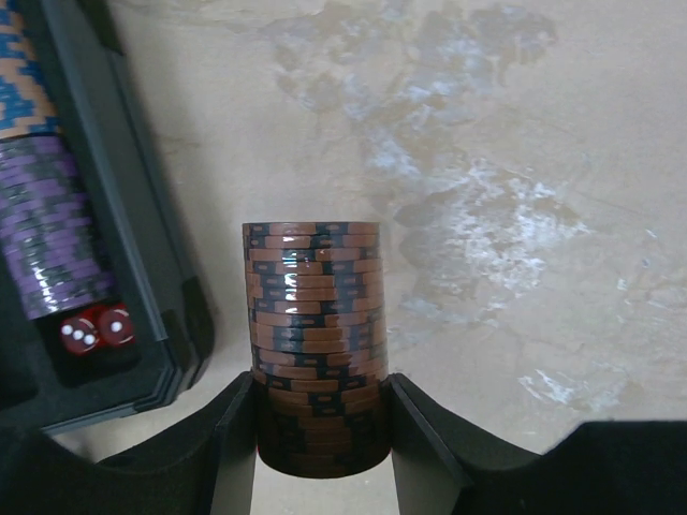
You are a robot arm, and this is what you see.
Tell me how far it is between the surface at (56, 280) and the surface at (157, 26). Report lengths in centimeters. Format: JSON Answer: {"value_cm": 14}
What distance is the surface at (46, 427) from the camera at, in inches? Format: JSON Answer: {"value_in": 8}
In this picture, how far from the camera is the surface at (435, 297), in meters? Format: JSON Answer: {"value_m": 0.22}
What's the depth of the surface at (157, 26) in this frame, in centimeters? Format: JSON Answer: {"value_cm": 23}
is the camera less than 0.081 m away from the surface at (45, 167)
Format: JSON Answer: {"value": false}
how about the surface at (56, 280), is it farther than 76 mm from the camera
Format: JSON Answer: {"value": true}
